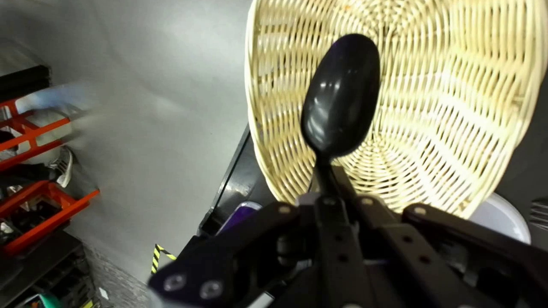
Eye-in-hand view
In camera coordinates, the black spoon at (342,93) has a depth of 0.5 ft.
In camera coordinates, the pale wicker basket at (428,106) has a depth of 0.8 ft.
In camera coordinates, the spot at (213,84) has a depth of 4.4 ft.
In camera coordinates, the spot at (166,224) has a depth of 6.9 ft.
